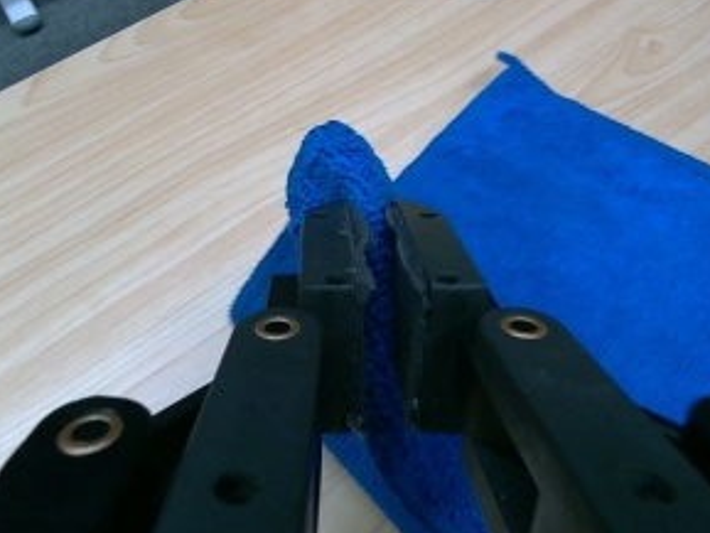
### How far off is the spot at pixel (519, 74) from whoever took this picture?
24.0 cm

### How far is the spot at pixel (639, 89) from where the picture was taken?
23.7 cm

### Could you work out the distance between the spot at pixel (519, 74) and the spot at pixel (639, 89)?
5.2 cm

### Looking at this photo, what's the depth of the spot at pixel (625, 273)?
19.4 cm

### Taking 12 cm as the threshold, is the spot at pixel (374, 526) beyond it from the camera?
Yes

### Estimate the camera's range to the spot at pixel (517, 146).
22.2 cm

